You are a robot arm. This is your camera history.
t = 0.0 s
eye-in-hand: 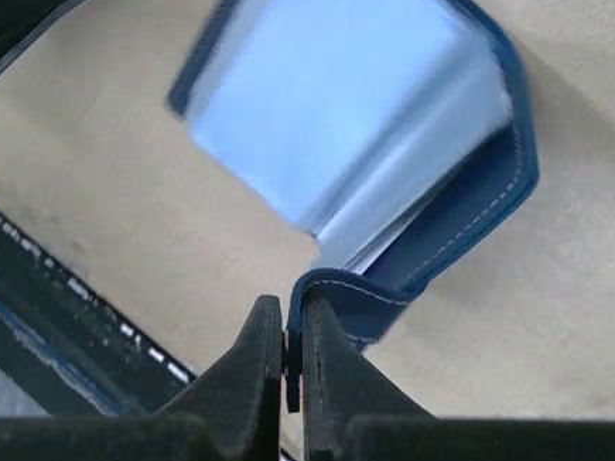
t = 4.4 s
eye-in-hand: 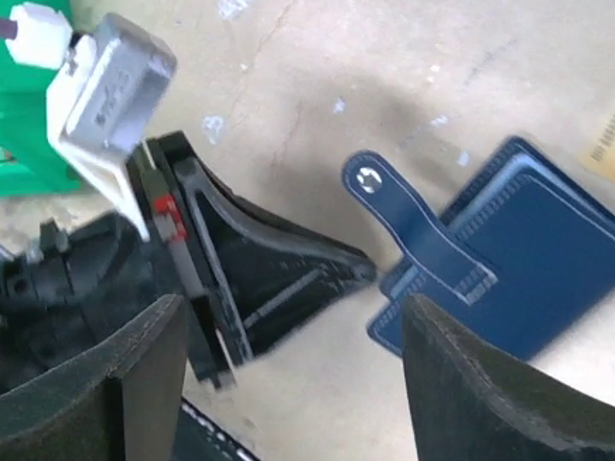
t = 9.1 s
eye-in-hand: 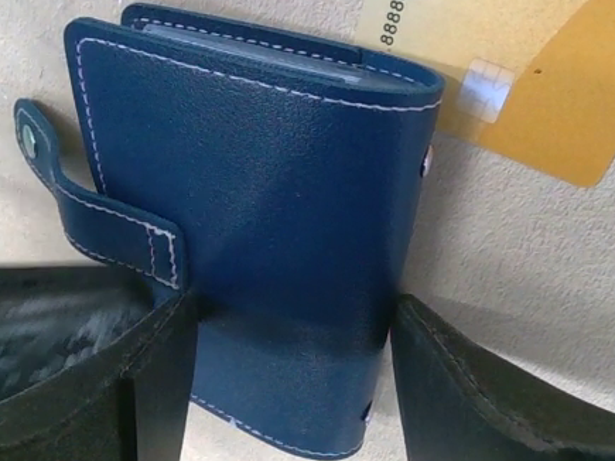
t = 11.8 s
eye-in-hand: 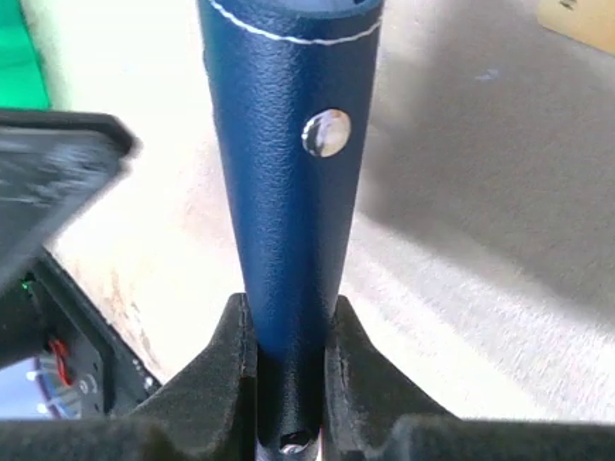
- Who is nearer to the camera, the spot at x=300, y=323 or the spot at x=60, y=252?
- The spot at x=300, y=323.
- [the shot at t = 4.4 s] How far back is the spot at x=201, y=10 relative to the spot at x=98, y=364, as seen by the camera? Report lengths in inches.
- About 10.2 inches.
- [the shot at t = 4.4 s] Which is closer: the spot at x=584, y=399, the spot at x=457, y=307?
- The spot at x=584, y=399.
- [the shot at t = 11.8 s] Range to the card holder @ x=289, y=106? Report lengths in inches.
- About 3.0 inches.
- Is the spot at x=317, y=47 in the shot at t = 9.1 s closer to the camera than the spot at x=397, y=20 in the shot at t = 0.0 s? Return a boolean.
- True
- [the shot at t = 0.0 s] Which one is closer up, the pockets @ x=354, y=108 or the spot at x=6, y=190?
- The pockets @ x=354, y=108.
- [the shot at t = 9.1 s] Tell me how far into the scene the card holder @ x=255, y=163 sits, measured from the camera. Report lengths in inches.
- About 4.7 inches.
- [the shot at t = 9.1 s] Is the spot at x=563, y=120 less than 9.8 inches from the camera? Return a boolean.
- True
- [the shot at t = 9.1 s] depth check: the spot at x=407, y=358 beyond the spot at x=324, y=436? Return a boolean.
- False
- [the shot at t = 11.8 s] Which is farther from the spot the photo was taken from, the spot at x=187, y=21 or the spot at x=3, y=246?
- The spot at x=187, y=21.
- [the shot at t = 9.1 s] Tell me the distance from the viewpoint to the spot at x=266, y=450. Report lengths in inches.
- About 8.3 inches.
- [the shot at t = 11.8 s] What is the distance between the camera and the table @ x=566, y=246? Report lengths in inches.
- About 5.9 inches.
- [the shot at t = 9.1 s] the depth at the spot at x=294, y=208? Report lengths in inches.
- About 4.8 inches.
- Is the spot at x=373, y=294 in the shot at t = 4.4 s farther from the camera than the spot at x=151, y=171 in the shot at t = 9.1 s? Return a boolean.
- True
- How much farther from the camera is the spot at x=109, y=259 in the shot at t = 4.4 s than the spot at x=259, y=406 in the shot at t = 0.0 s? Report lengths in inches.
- 6.6 inches.
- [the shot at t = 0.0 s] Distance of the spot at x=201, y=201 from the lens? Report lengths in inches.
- About 10.5 inches.
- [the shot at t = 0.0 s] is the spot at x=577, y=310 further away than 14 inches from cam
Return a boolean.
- False
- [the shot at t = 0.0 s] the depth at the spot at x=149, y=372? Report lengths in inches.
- About 12.9 inches.
